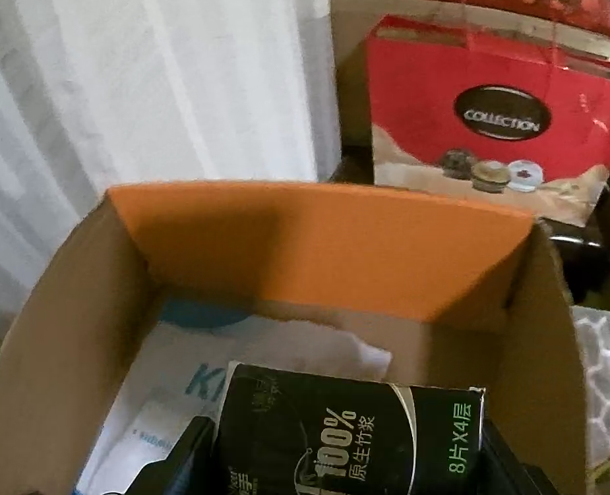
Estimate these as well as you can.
| farther object (point (492, 74) | point (169, 321)) | point (492, 74) |
| point (491, 276) depth | 187 mm |
| point (299, 483) distance from point (492, 74) | 451 mm |
| point (26, 98) camera distance | 204 mm |
| point (71, 124) depth estimate | 214 mm |
| point (299, 483) camera distance | 82 mm |
| Distance (point (275, 145), point (169, 321)) | 217 mm |
